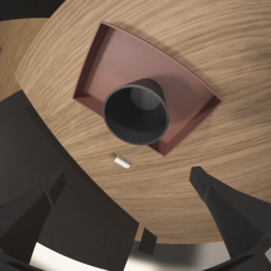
Operator: Say which is nearer to the lens: the cup at (x=137, y=112) or the tray at (x=139, y=61).
Robot: The tray.
Operator: the spot at (x=231, y=184) further than 20 cm from cam
Yes or no?
Robot: Yes.
Operator: Depth-wise, the plug at (x=120, y=160) or the spot at (x=30, y=178): which comes first?
Robot: The plug at (x=120, y=160).
Operator: Figure out whether the spot at (x=84, y=160) or the spot at (x=212, y=76) is nearer the camera.
Robot: The spot at (x=212, y=76).
Operator: 17 cm: is the spot at (x=209, y=165) farther than that from the camera? Yes or no?
Robot: Yes.
Operator: how far is the cup at (x=137, y=112) from the plug at (x=120, y=160) in real life
(Unit: cm)
Robot: 15.0 cm.
Operator: Seen from the camera, which is farther off, the spot at (x=251, y=187) or the spot at (x=63, y=0)?
Robot: The spot at (x=63, y=0).
Operator: Q: distance between the tray at (x=139, y=61) and the spot at (x=84, y=160) in cm?
Robot: 33.2 cm.
